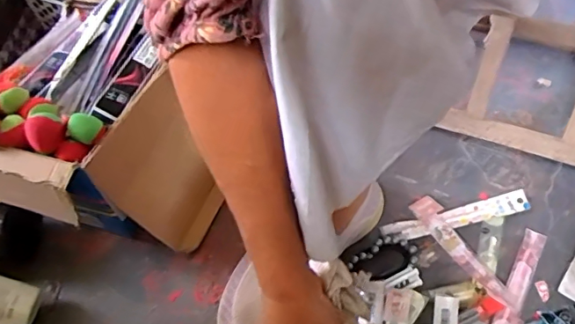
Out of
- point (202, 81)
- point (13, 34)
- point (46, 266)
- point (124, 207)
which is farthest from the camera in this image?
point (13, 34)

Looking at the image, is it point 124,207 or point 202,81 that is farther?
point 124,207

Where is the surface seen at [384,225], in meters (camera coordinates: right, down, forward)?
(0.112, 0.073, 0.541)

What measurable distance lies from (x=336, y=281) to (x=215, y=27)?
221 millimetres

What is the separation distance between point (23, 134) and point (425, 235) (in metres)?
0.403

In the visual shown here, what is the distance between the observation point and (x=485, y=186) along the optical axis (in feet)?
1.837

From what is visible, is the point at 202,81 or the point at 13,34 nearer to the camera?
the point at 202,81

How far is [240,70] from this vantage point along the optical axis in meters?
0.309

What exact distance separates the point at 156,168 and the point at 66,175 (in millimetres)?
98

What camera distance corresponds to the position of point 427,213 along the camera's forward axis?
53.0 cm

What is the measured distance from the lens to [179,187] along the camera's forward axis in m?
0.551

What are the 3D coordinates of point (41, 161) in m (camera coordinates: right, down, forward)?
(-0.209, 0.002, 0.450)

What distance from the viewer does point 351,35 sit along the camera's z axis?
8.63 inches

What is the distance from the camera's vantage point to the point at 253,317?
17.68 inches

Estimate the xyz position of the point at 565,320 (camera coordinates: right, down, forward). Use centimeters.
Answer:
(28.6, 16.1, 45.7)

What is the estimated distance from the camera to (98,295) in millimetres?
519

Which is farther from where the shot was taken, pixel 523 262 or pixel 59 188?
pixel 523 262

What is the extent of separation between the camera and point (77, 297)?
52.1 centimetres

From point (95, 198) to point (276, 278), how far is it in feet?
0.757

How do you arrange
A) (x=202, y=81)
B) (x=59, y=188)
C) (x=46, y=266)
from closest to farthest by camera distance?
1. (x=202, y=81)
2. (x=59, y=188)
3. (x=46, y=266)

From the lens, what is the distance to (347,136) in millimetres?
305

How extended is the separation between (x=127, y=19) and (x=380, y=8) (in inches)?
15.84

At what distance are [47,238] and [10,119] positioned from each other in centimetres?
16.5
